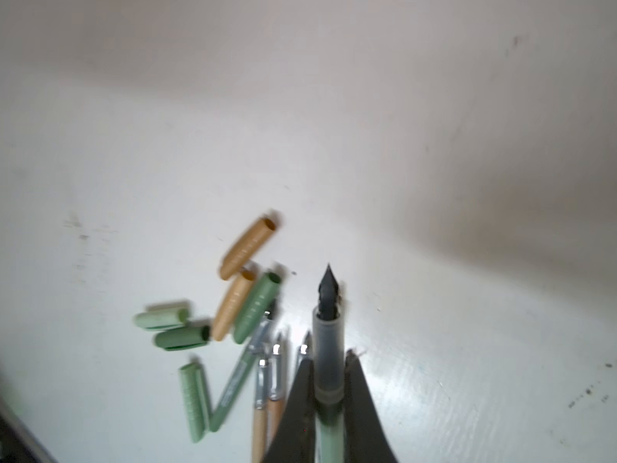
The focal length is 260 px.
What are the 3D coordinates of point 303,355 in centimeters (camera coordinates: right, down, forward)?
(-0.2, 8.3, 19.0)

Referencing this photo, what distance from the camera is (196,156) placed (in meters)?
0.225

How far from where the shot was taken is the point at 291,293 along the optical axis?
0.192 m

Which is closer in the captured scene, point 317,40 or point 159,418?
point 317,40

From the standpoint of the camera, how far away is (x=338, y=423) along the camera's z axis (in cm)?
8.2

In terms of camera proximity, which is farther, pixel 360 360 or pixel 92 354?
pixel 92 354

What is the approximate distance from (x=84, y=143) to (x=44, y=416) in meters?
0.310

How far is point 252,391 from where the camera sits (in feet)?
0.695

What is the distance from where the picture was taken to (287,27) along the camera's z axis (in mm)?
185

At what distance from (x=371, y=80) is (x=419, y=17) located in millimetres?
42

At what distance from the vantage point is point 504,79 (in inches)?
5.16

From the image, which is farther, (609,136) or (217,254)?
(217,254)

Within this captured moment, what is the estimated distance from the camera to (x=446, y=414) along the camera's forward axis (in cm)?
15.2

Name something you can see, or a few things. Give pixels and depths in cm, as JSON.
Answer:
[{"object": "pale green pen", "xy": [326, 344], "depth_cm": 8.3}]

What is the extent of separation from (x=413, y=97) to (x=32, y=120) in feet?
1.405

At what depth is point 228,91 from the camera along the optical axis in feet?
0.684

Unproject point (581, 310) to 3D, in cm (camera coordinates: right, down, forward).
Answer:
(14.0, 3.8, 12.2)

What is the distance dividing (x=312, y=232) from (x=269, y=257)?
4.0cm
